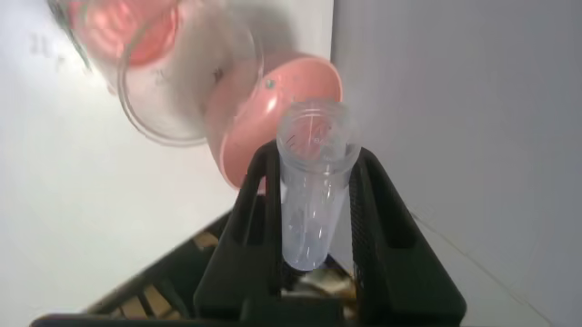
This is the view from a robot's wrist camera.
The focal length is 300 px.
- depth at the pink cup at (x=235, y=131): 0.330 m.
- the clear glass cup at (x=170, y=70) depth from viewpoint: 0.248 m.
